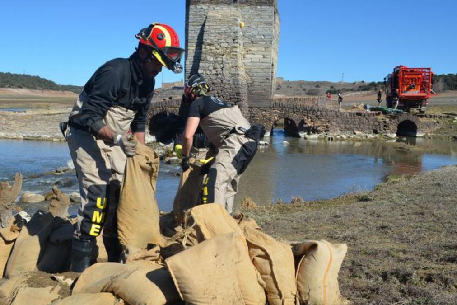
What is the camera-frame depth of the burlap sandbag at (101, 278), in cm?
295.1
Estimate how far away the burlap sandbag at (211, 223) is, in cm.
312.7
